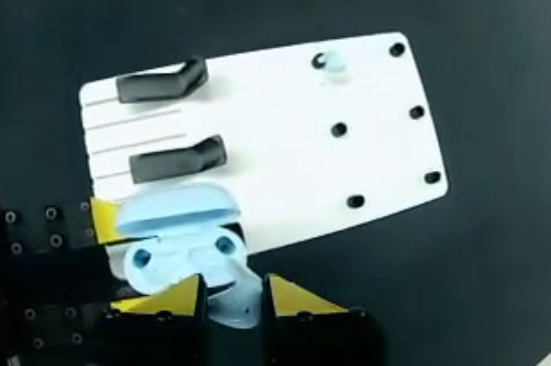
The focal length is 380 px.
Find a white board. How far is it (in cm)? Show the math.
Location: (290, 174)
Edge pixels: (245, 54), (282, 244)
Size in the image = √((282 − 245)² + (244 − 54)²) = 194 px
True size ≈ 15.8 cm
Distance = focal length × true size ÷ size in the image = 380 × 15.8 ÷ 194 = 30.9 cm
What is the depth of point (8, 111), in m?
0.288
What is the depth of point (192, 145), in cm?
29.1
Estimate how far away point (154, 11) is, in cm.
31.7
